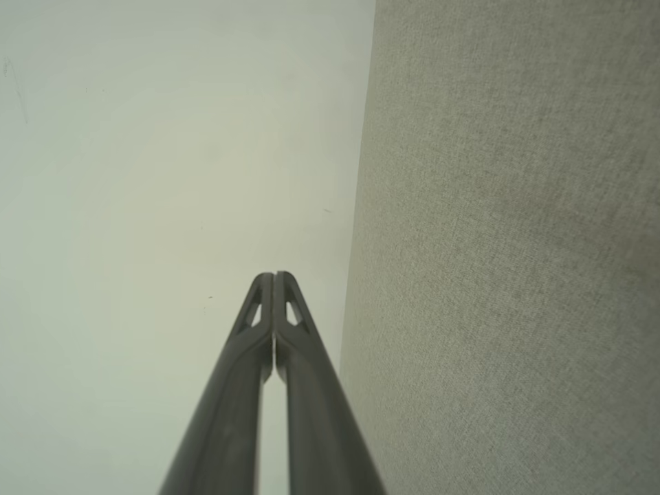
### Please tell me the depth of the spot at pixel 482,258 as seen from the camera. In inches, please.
8.0

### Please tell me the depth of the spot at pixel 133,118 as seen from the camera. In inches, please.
21.0

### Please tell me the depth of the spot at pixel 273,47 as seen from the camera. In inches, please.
21.0

